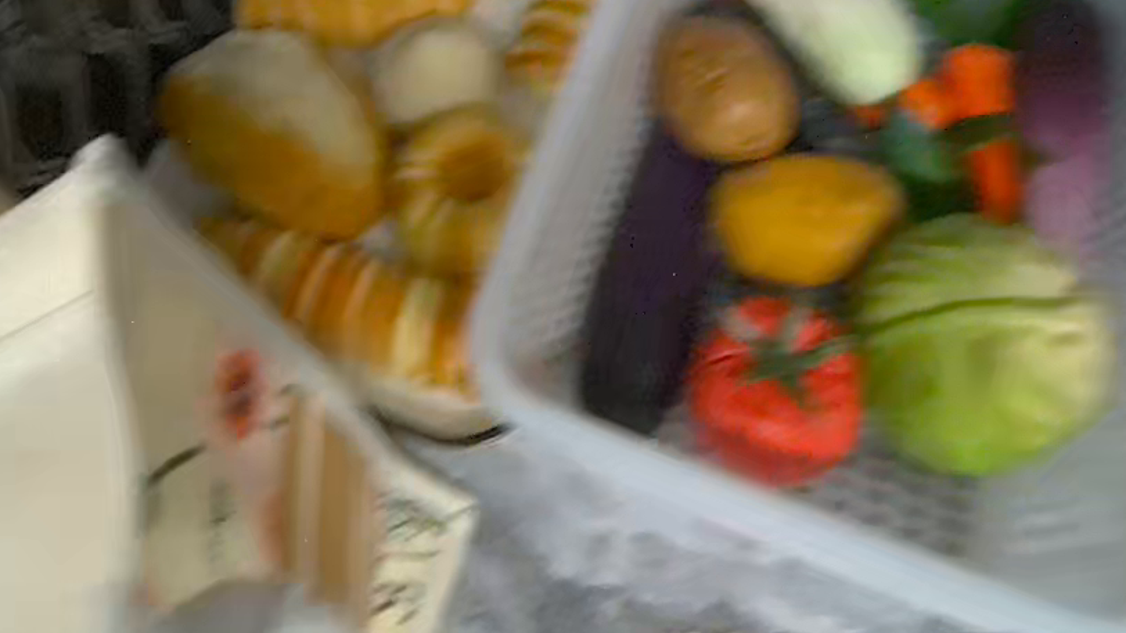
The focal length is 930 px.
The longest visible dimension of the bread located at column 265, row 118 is 12.7 cm.
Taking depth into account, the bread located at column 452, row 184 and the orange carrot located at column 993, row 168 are 26.2 cm apart.
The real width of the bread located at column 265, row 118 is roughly 8.3 cm.
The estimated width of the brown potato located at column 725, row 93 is 6.6 cm.
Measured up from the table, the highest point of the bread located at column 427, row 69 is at 5.1 cm.
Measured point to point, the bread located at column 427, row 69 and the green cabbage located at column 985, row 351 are 29.3 cm apart.
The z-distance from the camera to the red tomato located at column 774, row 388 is 38.8 cm.
